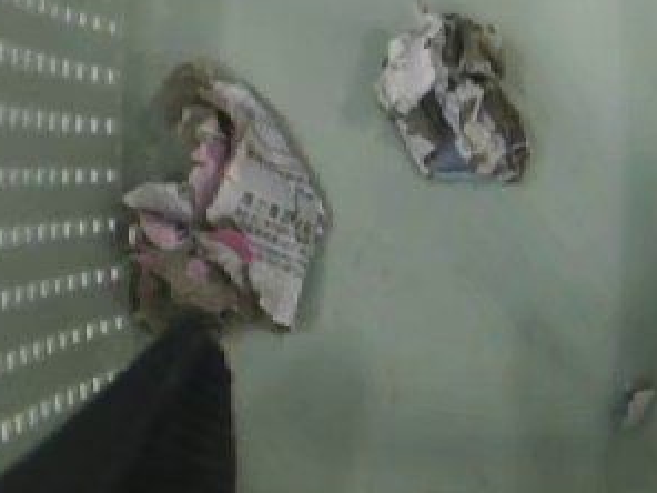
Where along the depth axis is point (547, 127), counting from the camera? The camera is 0.246 meters from point (547, 127).
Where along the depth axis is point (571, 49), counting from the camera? The camera is 0.244 meters from point (571, 49).
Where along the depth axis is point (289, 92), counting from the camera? The camera is 0.250 meters from point (289, 92).
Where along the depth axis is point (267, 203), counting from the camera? The camera is 0.237 meters from point (267, 203).
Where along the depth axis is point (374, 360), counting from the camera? The camera is 0.254 meters from point (374, 360).
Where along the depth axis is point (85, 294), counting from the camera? The camera is 0.228 meters from point (85, 294).
